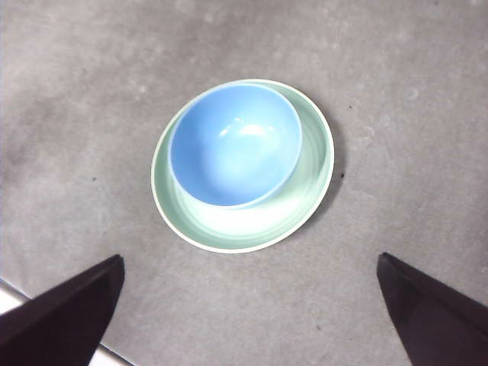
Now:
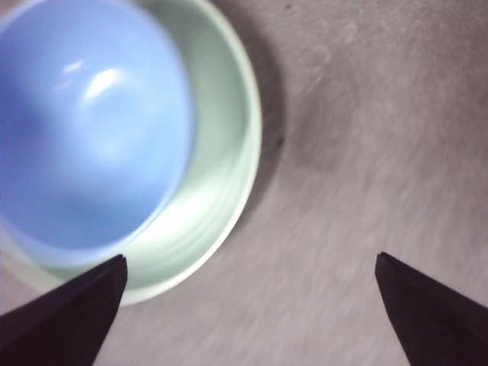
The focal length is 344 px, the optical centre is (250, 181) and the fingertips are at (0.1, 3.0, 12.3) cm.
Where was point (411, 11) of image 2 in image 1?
[421, 113]
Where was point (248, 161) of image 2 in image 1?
[324, 181]
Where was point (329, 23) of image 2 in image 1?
[373, 116]
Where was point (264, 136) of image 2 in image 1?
[333, 170]
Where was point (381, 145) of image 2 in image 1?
[405, 180]
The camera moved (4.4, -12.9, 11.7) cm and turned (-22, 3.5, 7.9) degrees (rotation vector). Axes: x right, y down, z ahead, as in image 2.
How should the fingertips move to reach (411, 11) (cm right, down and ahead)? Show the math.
Same point in image 1: (421, 113)
Lens distortion: small
Without the rotation = (421, 113) rotated by (22, -3.5, -7.9) degrees = (401, -66)
Parallax in y = -66 - 11 = -77 px
Pixels from centre = -66 - 181 = -247 px
Depth = (focal length · move down - pixels from centre · move ahead) / parallax = (344 · (-12.9) - (-247) · 11.7) / (-77) = (-4437.6 - (-2889.9)) / (-77) = -1547.7 / (-77) = 20.1 cm
Right of the camera = (x - centre x) · depth / focal length = (411 - 250) · 20.1 / 344 = 9.4 cm
Down from the camera = (y - centre y) · depth / focal length = (11 - 181) · 20.1 / 344 = -9.9 cm
Offset = (right, down, depth) - fingertips = (9.4, -9.9, 20.1) - (0.1, 3.0, 12.3) = (9.3, -12.9, 7.8) cm
Would the fingertips close on that exact spot? no
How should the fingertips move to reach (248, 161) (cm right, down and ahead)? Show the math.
Same point in image 1: (324, 181)
Lens distortion: small
Without the rotation = (324, 181) rotated by (22, -3.5, -7.9) degrees = (297, 33)
Parallax in y = 33 - 161 = -128 px
Pixels from centre = 33 - 181 = -148 px
Depth = (focal length · move down - pixels from centre · move ahead) / parallax = (344 · (-12.9) - (-148) · 11.7) / (-128) = (-4437.6 - (-1731.6)) / (-128) = -2706 / (-128) = 21.1 cm
Right of the camera = (x - centre x) · depth / focal length = (248 - 250) · 21.1 / 344 = -0.1 cm
Down from the camera = (y - centre y) · depth / focal length = (161 - 181) · 21.1 / 344 = -1.2 cm
Offset = (right, down, depth) - fingertips = (-0.1, -1.2, 21.1) - (0.1, 3.0, 12.3) = (-0.2, -4.2, 8.8) cm
Would the fingertips close on that exact spot? no
